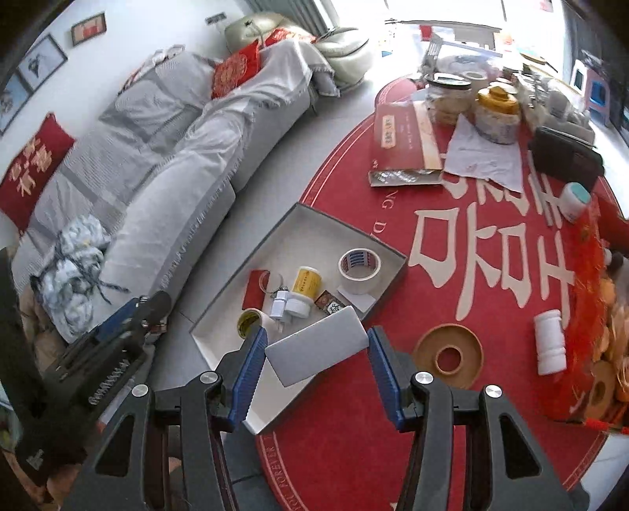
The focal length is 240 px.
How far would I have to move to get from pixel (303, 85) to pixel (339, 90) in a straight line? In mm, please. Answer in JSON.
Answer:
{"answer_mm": 440}
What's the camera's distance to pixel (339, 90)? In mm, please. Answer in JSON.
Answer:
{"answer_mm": 1385}
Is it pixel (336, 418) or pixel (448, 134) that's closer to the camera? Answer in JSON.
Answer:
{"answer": "pixel (336, 418)"}
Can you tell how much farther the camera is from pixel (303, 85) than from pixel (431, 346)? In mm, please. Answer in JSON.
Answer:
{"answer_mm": 848}
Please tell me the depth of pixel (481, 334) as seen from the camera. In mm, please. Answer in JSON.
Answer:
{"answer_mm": 235}
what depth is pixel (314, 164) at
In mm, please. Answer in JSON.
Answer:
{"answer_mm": 1218}
